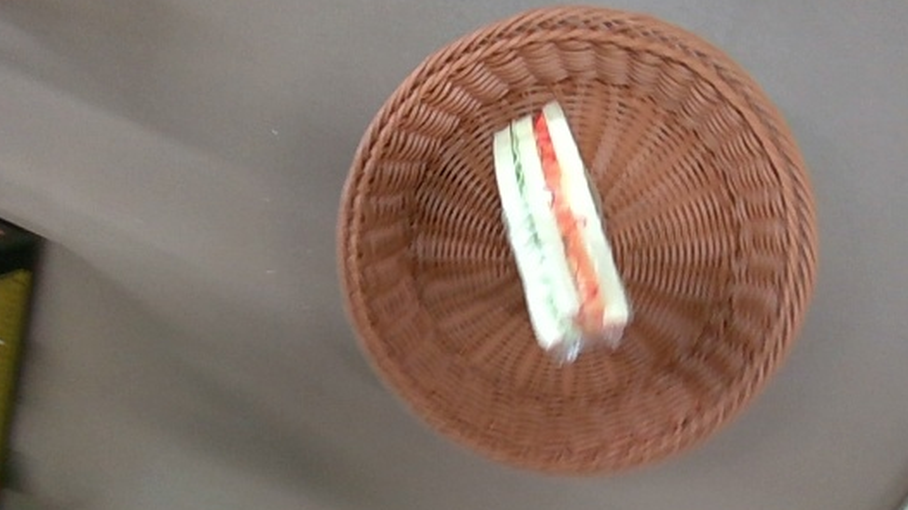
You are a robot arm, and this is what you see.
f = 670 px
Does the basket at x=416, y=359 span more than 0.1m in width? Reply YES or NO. YES.
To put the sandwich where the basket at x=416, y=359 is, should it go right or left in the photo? Left.
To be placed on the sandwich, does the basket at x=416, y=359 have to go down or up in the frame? Up.
